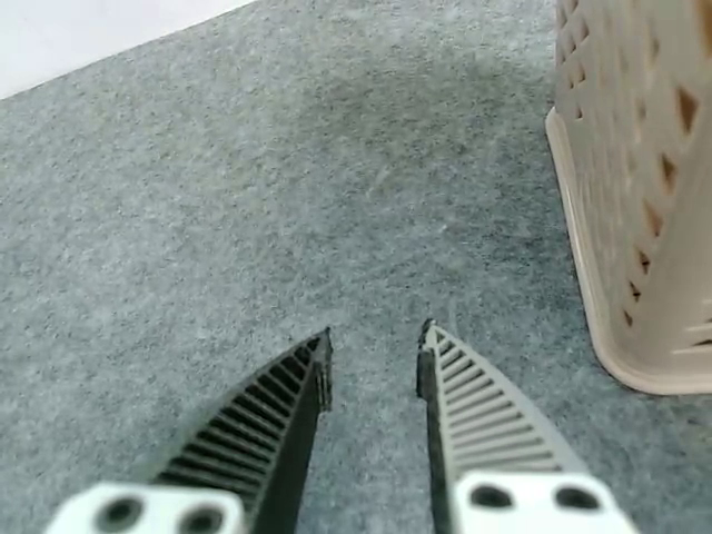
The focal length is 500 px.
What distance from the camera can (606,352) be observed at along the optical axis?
166mm

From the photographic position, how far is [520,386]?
0.17 metres

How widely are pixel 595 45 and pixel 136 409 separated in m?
0.21

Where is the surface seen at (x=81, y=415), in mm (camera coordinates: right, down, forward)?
(-119, 65, 219)

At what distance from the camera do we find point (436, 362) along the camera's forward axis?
0.11 metres

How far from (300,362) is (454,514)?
56 mm

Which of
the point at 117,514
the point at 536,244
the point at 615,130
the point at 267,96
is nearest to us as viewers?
the point at 117,514

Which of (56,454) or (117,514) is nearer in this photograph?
(117,514)

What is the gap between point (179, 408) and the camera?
0.21 metres

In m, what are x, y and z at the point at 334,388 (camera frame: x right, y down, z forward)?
(-0.008, 0.046, 0.190)

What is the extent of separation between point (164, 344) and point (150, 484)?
0.520 feet

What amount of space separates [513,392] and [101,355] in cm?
20.1

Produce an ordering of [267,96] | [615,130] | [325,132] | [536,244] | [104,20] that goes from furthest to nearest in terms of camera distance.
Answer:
[104,20], [267,96], [325,132], [536,244], [615,130]

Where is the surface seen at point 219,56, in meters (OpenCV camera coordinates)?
(-0.094, -0.145, 0.348)

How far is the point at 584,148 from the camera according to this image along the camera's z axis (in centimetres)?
17.0

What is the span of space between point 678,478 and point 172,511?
14.0 cm

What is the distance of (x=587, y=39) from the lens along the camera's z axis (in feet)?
0.48

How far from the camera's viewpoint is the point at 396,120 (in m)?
0.26

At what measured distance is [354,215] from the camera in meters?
0.23

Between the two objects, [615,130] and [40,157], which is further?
[40,157]

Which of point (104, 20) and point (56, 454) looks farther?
point (104, 20)

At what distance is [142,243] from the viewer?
0.875 ft

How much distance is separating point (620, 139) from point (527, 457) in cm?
8.6
